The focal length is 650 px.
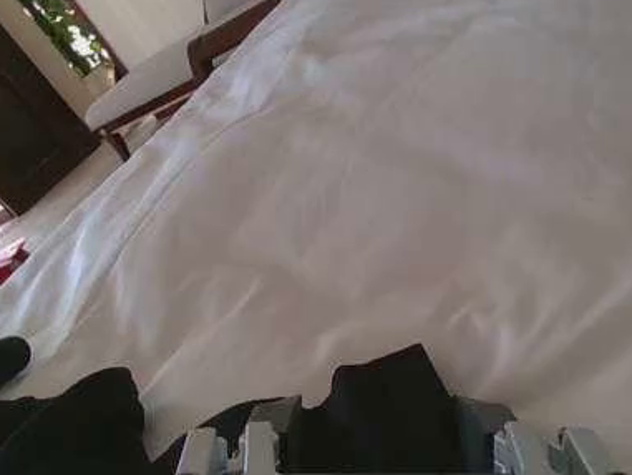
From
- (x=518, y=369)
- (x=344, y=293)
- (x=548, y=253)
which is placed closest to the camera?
(x=518, y=369)

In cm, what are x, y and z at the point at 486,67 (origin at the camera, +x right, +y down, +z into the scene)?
(10.7, -10.7, 40.7)

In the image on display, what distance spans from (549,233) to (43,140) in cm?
514.9

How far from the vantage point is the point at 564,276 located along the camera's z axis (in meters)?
0.24

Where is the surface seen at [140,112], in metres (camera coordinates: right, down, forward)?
(-0.967, -0.690, 3.672)

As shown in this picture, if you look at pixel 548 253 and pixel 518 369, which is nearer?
pixel 518 369

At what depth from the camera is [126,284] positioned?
42.8 cm

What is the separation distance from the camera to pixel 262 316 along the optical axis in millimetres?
324

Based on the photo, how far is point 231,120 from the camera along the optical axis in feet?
2.13

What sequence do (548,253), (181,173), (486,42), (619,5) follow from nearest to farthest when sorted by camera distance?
(548,253) → (619,5) → (486,42) → (181,173)

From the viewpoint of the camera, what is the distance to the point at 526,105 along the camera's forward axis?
1.137ft

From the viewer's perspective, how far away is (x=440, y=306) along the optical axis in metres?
0.26

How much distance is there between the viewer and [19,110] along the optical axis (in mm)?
4813

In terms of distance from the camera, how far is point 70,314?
46.0 cm

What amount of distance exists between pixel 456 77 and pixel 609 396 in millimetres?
276

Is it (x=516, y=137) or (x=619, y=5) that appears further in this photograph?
(x=619, y=5)

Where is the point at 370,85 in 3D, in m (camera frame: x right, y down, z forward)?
(0.041, -0.113, 0.489)

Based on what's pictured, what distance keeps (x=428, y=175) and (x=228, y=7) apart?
3570 mm

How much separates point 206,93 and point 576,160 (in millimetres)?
684

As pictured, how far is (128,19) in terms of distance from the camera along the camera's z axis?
166.54 inches

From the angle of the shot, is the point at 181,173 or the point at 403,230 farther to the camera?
the point at 181,173

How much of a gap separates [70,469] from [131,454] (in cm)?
2.4

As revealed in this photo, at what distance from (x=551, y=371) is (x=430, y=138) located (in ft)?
0.64
